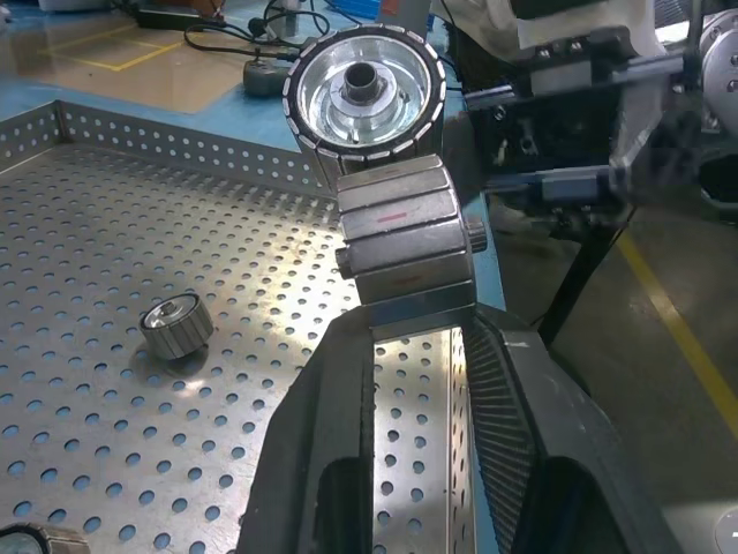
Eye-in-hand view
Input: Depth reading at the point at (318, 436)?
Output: It's roughly 6.5 cm from the lens.
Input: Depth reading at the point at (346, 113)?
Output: It's roughly 13.6 cm from the lens.
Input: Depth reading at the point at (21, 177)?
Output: It's roughly 36.8 cm from the lens.
